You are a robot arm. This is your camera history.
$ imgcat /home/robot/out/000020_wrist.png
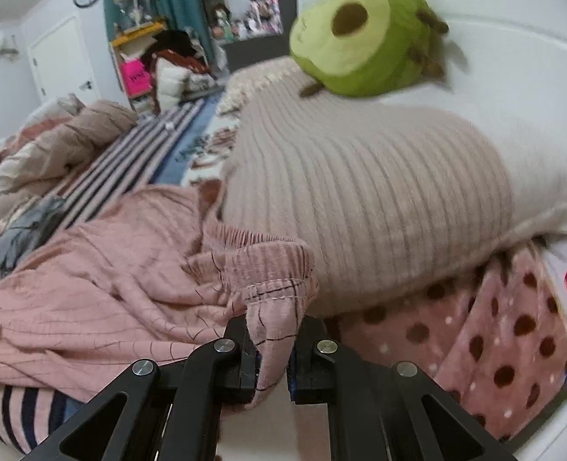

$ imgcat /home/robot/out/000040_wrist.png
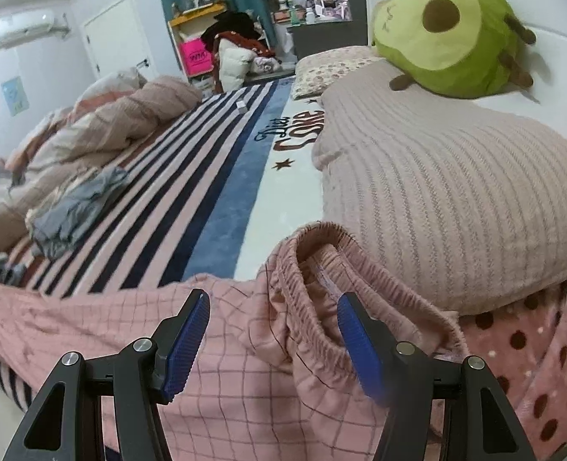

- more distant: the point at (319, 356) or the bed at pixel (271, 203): the bed at pixel (271, 203)
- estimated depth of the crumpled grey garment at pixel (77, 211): 42.2 centimetres
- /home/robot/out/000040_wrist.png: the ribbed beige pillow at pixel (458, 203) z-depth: 15.9 centimetres
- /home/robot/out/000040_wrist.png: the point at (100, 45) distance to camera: 214.2 centimetres
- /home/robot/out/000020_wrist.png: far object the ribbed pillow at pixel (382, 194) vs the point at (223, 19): the point at (223, 19)
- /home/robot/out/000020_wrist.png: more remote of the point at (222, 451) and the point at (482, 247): the point at (482, 247)
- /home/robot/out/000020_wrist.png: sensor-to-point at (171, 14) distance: 186.1 centimetres
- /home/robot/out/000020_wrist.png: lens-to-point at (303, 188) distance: 20.4 centimetres
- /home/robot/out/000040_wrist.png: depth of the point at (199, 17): 197.4 centimetres
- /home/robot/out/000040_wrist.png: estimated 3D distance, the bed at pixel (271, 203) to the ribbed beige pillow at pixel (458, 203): 25.1 centimetres
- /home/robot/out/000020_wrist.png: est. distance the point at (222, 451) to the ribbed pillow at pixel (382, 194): 21.7 centimetres
